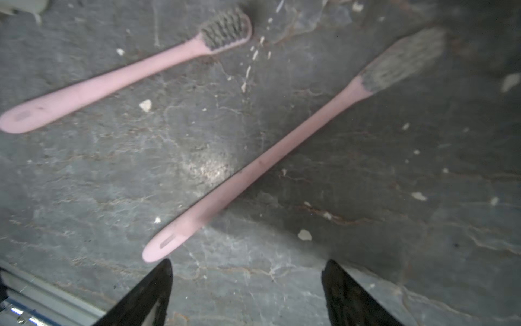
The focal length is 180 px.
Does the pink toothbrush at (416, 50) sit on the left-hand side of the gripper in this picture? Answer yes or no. No.
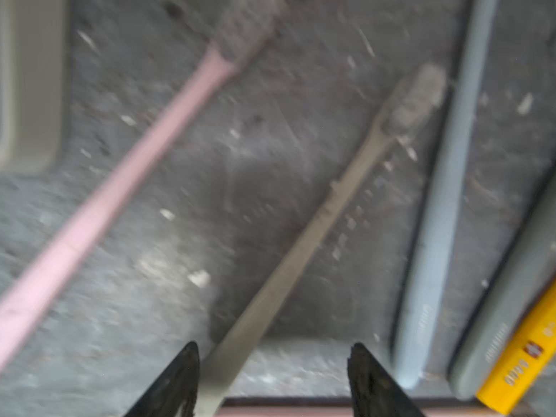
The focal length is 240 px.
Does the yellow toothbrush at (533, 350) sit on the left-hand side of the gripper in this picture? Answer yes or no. No.
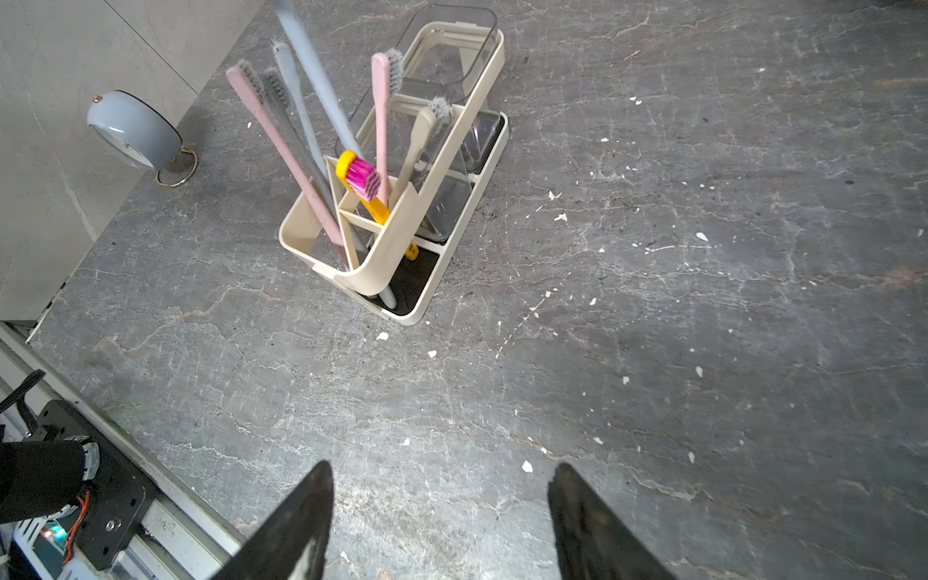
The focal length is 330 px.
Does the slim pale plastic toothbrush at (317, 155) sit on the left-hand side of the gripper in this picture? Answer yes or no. Yes.
